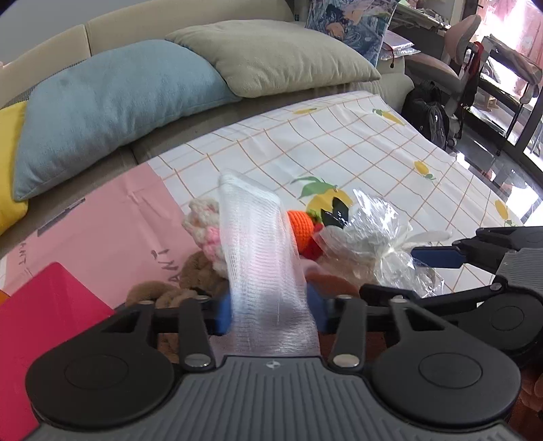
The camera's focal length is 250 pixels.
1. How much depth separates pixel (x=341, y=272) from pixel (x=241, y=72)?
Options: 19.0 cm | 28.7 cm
19.0 cm
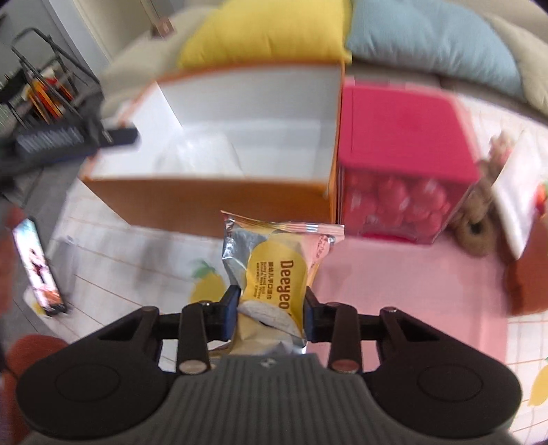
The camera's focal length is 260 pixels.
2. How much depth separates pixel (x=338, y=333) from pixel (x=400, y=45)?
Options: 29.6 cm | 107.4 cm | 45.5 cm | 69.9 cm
29.6 cm
